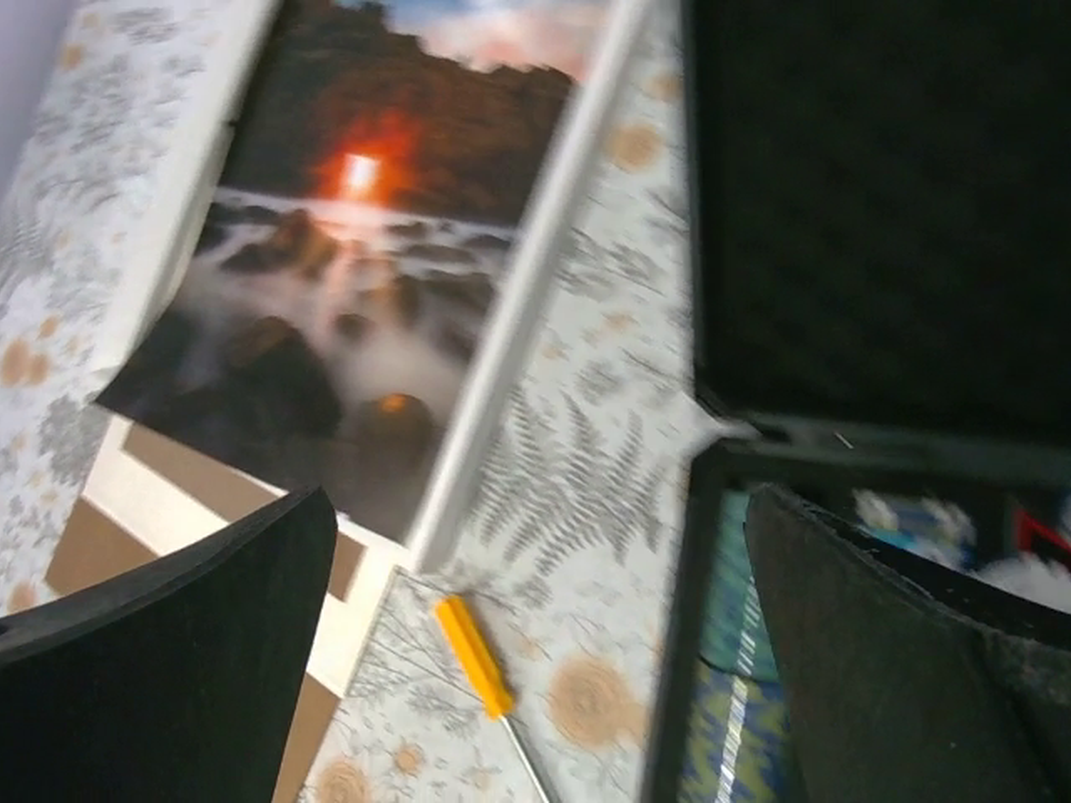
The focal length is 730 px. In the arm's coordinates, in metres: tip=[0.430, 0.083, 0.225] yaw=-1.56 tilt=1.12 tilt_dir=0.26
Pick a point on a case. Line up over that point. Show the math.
Case: at (966, 166)
Spot straight below the gripper: (727, 521)
Gap right in the picture ≈ 0.094 m
Gap up in the picture ≈ 0.111 m
Picture right, in the arm's axes = (cos(yaw), sin(yaw)) = (cos(-1.56), sin(-1.56)) = (0.011, -1.000)
Picture up, in the arm's axes = (-sin(yaw), cos(yaw)) = (1.000, 0.011)
Move = gap right * picture right + gap up * picture up = 0.094 * (0.011, -1.000) + 0.111 * (1.000, 0.011) = (0.112, -0.093) m
Goal = tip + move = (0.430, 0.083) + (0.112, -0.093) = (0.542, -0.010) m
Length of the move = sqrt(0.112^2 + (-0.093)^2) = 0.146 m
Lined up already (within 0.02 m)? 0.146 >= 0.02, so no
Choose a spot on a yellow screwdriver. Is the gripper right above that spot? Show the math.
Yellow screwdriver: at (464, 636)
Spot straight below the gripper: (727, 521)
Gap right in the picture ≈ -0.153 m
Gap up in the picture ≈ -0.057 m
Picture right, in the arm's axes = (cos(yaw), sin(yaw)) = (cos(-1.56), sin(-1.56)) = (0.011, -1.000)
Picture up, in the arm's axes = (-sin(yaw), cos(yaw)) = (1.000, 0.011)
Move = gap right * picture right + gap up * picture up = -0.153 * (0.011, -1.000) + (-0.057) * (1.000, 0.011) = (-0.059, 0.152) m
Goal = tip + move = (0.430, 0.083) + (-0.059, 0.152) = (0.371, 0.235) m
Length of the move = sqrt((-0.059)^2 + 0.152^2) = 0.163 m
Lined up (within 0.02 m)? 0.163 >= 0.02, so no
